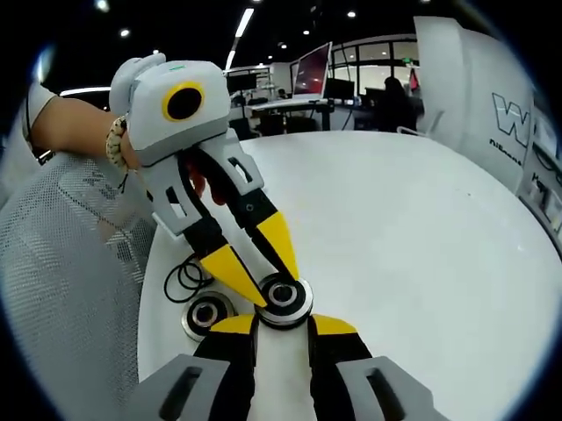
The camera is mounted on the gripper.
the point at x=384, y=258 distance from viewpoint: 162 mm.
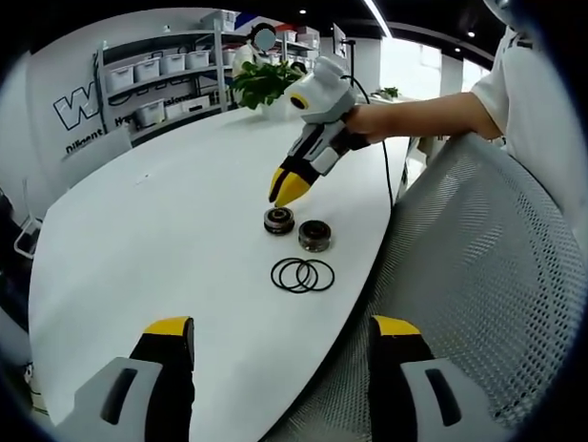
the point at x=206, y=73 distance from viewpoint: 2101 mm.
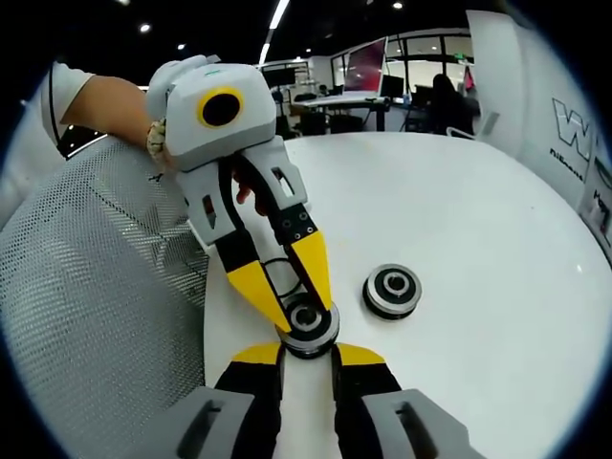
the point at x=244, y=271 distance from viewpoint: 109 mm.
